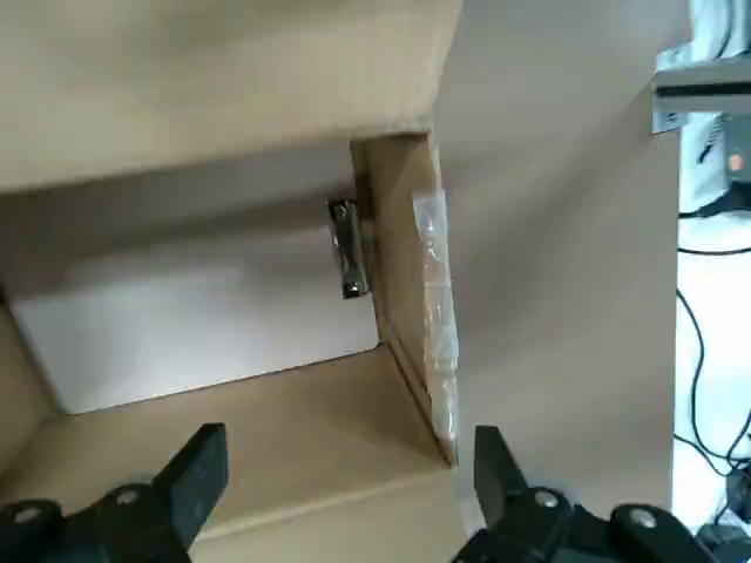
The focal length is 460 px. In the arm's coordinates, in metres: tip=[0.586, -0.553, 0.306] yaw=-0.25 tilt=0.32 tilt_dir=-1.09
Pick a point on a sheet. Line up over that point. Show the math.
Sheet: at (200, 317)
Going straight down, the gripper lands at: (304, 230)
Error right in the picture ≈ -0.105 m
Error up in the picture ≈ -0.079 m
Picture right, in the arm's axes = (cos(yaw), sin(yaw)) = (cos(-0.25), sin(-0.25)) = (0.969, -0.247)
Picture up, in the arm's axes = (-sin(yaw), cos(yaw)) = (0.247, 0.969)
Move = error right × picture right + error up × picture up = -0.105 × (0.969, -0.247) + (-0.079) × (0.247, 0.969) = (-0.121, -0.051) m
Goal = tip + move = (0.586, -0.553) + (-0.121, -0.051) = (0.465, -0.604) m
Length of the move = √((-0.121)² + (-0.051)²) = 0.131 m
Lined up before the move (within 0.02 m)? 0.131 ≥ 0.02, so no
